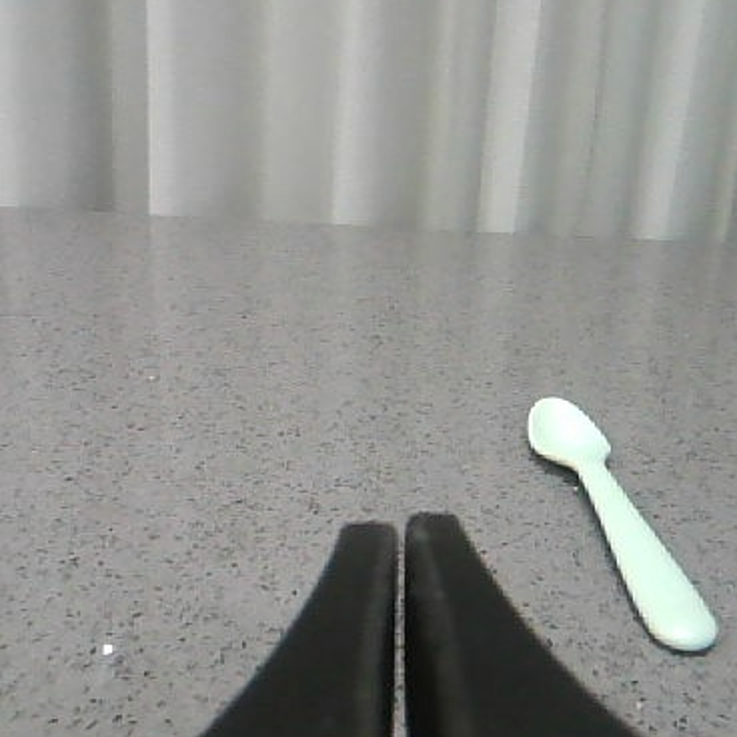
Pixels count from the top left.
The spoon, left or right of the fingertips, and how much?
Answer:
7.7 cm right
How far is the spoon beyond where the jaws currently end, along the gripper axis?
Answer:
27.0 cm
